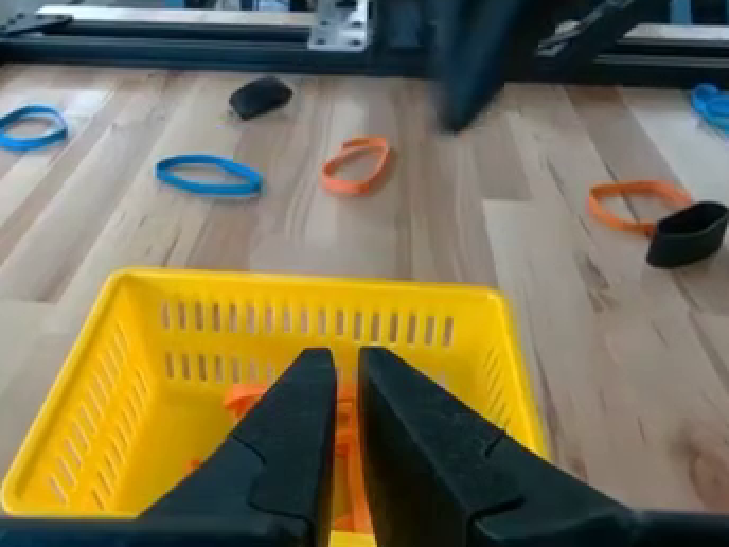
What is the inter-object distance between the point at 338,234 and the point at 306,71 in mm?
256

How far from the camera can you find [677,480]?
0.273 meters

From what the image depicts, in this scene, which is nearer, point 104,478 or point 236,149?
point 104,478

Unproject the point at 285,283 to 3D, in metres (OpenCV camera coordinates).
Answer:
(-0.031, 0.004, 0.261)

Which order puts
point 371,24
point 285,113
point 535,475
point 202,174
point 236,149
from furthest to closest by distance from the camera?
point 371,24, point 285,113, point 236,149, point 202,174, point 535,475

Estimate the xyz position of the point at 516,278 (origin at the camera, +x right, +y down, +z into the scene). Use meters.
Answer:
(0.078, 0.003, 0.372)

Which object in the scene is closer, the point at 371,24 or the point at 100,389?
the point at 100,389

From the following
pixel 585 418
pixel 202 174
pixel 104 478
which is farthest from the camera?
pixel 202 174

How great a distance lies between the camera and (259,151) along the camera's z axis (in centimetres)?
47.5

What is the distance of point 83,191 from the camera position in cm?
42.0

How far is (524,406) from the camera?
219mm

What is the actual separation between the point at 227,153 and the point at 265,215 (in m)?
0.085

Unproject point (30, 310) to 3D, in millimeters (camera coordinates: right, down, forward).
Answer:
(-166, 19, 325)

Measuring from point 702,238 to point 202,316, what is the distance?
0.889 feet

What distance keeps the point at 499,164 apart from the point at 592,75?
0.184 metres

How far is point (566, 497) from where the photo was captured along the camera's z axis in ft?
0.209

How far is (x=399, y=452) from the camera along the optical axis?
0.264ft

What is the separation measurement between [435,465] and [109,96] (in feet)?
1.794

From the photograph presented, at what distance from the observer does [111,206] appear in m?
0.407

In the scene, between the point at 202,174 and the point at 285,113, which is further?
the point at 285,113

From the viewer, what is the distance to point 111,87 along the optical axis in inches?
21.88

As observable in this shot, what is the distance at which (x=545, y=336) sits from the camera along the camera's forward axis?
0.335 meters

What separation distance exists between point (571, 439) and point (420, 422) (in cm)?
22.5
